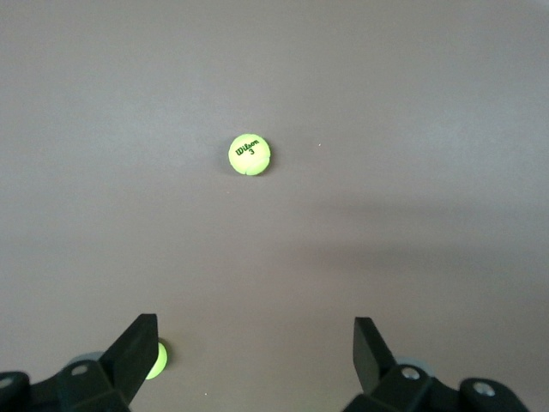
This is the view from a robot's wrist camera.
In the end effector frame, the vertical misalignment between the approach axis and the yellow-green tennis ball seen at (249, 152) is 121mm up.
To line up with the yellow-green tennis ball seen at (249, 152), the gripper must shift left.
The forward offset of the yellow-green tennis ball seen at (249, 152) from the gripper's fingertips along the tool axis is 380mm.
